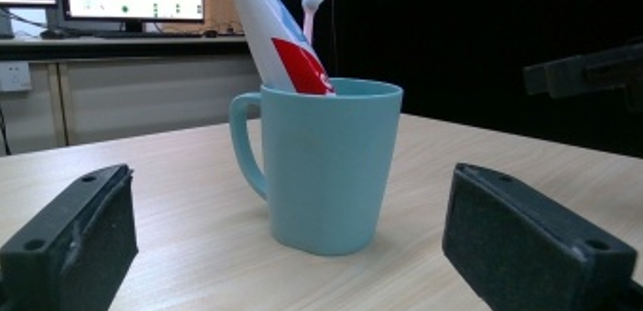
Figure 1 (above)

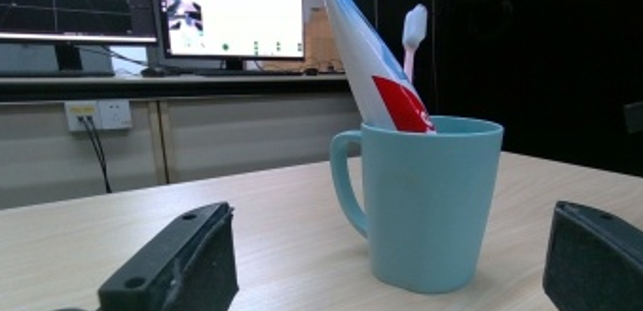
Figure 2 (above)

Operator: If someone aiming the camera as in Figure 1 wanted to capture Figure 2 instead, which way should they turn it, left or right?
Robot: Left
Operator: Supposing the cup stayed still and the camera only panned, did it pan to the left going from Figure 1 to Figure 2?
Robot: Yes
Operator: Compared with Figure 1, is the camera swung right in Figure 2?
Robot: No
